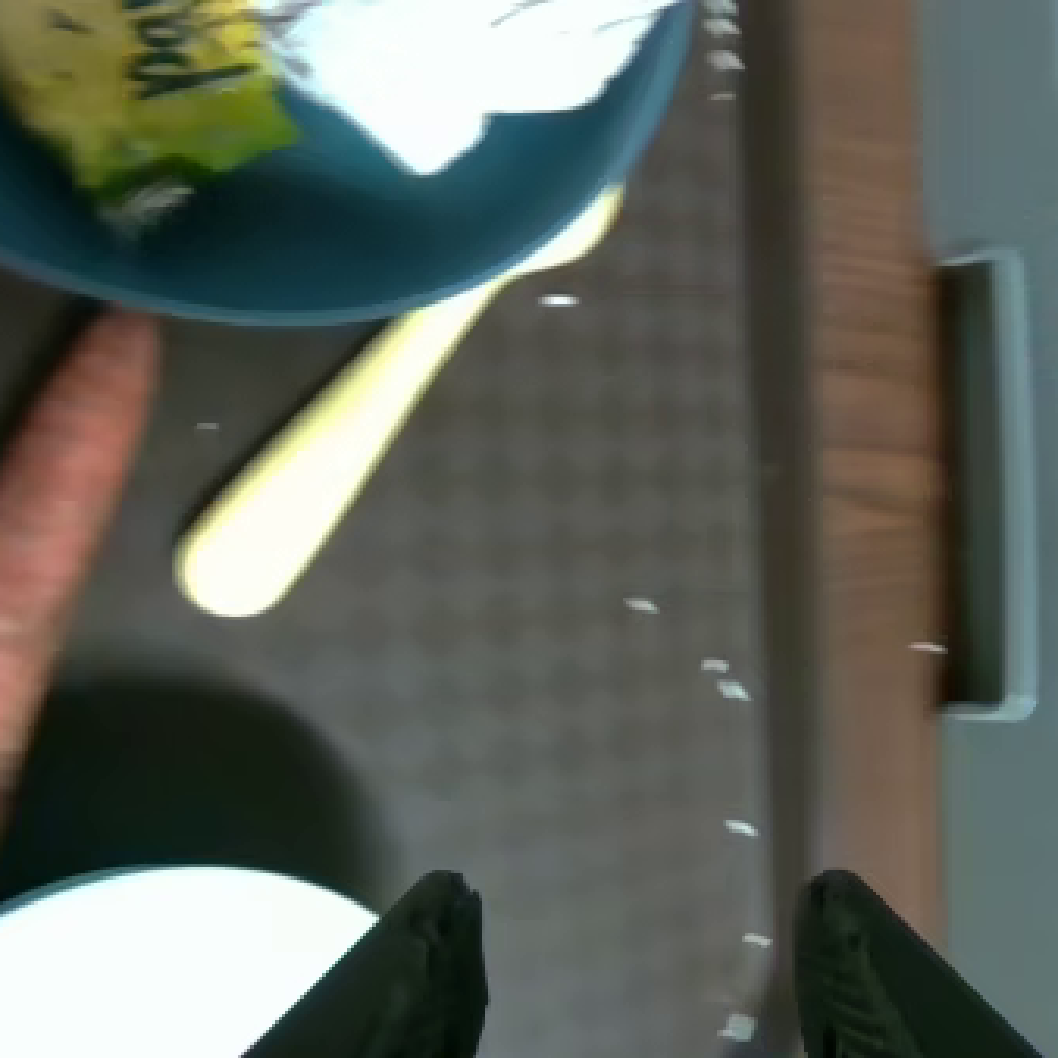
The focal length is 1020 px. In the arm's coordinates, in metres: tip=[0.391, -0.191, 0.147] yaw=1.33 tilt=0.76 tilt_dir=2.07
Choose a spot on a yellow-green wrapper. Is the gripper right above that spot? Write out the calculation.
Yellow-green wrapper: pixel (133, 76)
Spot straight below the gripper: (217, 731)
Gap right in the image ≈ -0.023 m
Gap up in the image ≈ 0.128 m
Image right, in the arm's axes = (cos(yaw), sin(yaw)) = (cos(1.33), sin(1.33)) = (0.238, 0.971)
Image up, in the arm's axes = (-sin(yaw), cos(yaw)) = (-0.971, 0.238)
Move = gap right * image right + gap up * image up = -0.023 * (0.238, 0.971) + 0.128 * (-0.971, 0.238) = (-0.130, 0.008) m
Target = tip + move = (0.391, -0.191) + (-0.130, 0.008) = (0.261, -0.183) m
Length of the move = sqrt((-0.130)^2 + 0.008^2) = 0.130 m
Lined up (within 0.02 m)? 0.130 >= 0.02, so no
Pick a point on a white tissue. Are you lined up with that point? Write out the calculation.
White tissue: pixel (417, 64)
Spot straight below the gripper: (217, 731)
Gap right in the image ≈ 0.026 m
Gap up in the image ≈ 0.137 m
Image right, in the arm's axes = (cos(yaw), sin(yaw)) = (cos(1.33), sin(1.33)) = (0.238, 0.971)
Image up, in the arm's axes = (-sin(yaw), cos(yaw)) = (-0.971, 0.238)
Move = gap right * image right + gap up * image up = 0.026 * (0.238, 0.971) + 0.137 * (-0.971, 0.238) = (-0.127, 0.058) m
Target = tip + move = (0.391, -0.191) + (-0.127, 0.058) = (0.264, -0.133) m
Length of the move = sqrt((-0.127)^2 + 0.058^2) = 0.140 m
Lined up (within 0.02 m)? 0.140 >= 0.02, so no
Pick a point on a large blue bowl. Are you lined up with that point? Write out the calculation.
Large blue bowl: pixel (320, 239)
Spot straight below the gripper: (217, 731)
Gap right in the image ≈ 0.011 m
Gap up in the image ≈ 0.101 m
Image right, in the arm's axes = (cos(yaw), sin(yaw)) = (cos(1.33), sin(1.33)) = (0.238, 0.971)
Image up, in the arm's axes = (-sin(yaw), cos(yaw)) = (-0.971, 0.238)
Move = gap right * image right + gap up * image up = 0.011 * (0.238, 0.971) + 0.101 * (-0.971, 0.238) = (-0.095, 0.035) m
Target = tip + move = (0.391, -0.191) + (-0.095, 0.035) = (0.296, -0.156) m
Length of the move = sqrt((-0.095)^2 + 0.035^2) = 0.101 m
Lined up (within 0.02 m)? 0.101 >= 0.02, so no
